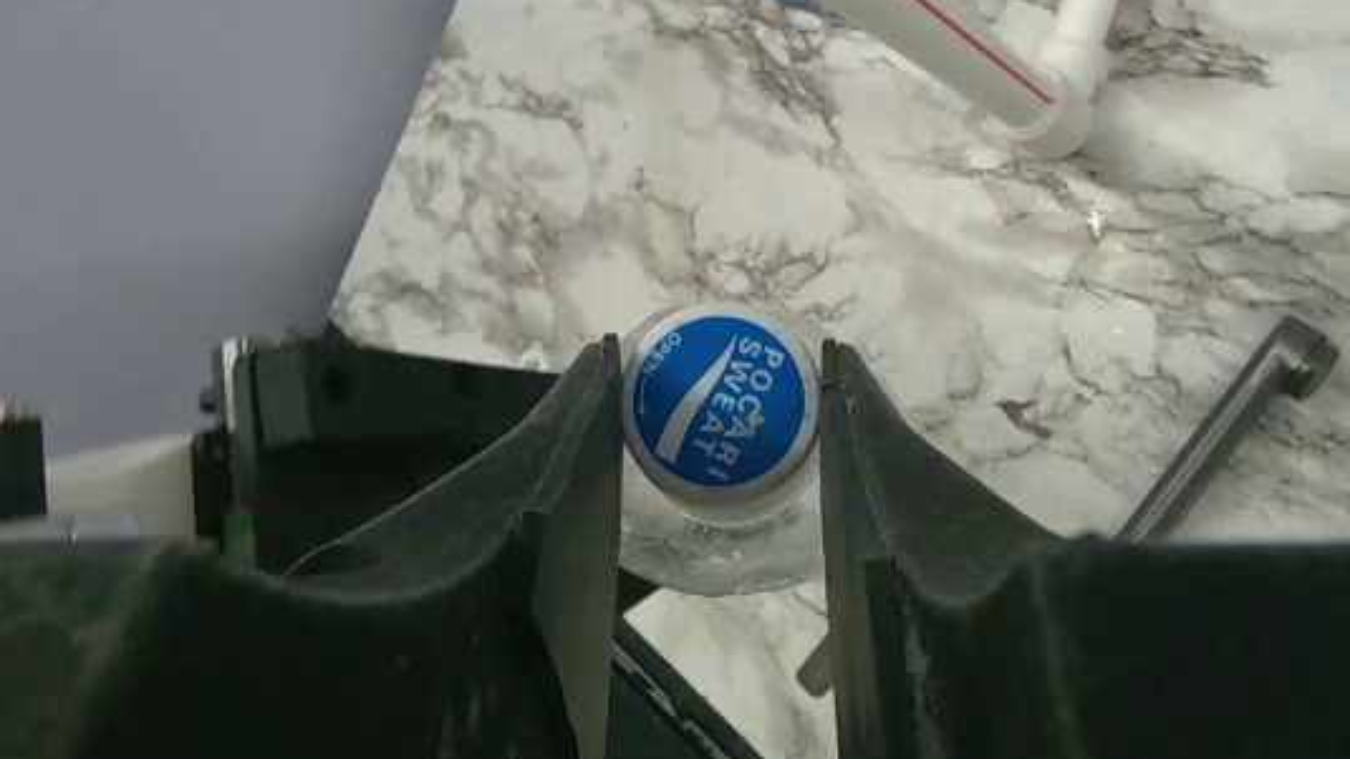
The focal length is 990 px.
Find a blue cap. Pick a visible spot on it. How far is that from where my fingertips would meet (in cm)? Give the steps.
Where the fingertips would meet: pixel (733, 369), depth ≈ 14.9 cm
Blue cap: pixel (722, 389), depth ≈ 13.5 cm
Forward = object depth - fingertip depth = 13.5 - 14.9 = -1.4 cm
Right of the fingertips ≈ -0.1 cm
Down from the fingertips ≈ 0.1 cm
Straight-line distance = sqrt(forward^2 + right^2 + down^2) = sqrt((-1.4)^2 + (-0.1)^2 + 0.1^2) = 1.4 cm
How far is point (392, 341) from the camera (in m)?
0.708
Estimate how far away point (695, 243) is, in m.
0.557
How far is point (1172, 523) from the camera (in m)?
0.368
